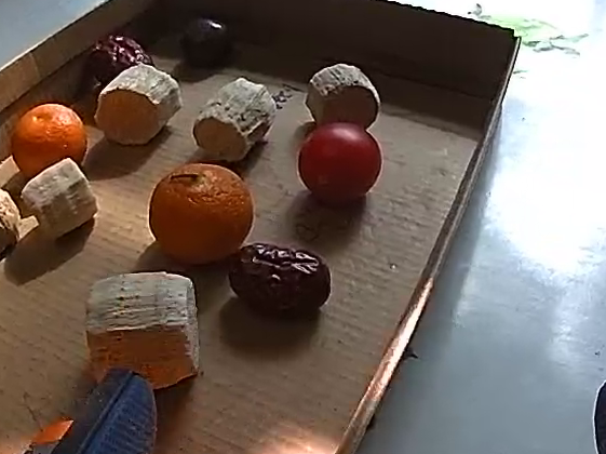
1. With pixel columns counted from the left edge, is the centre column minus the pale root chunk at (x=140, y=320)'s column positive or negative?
positive
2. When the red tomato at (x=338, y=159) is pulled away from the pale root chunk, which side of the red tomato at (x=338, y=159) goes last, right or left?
left
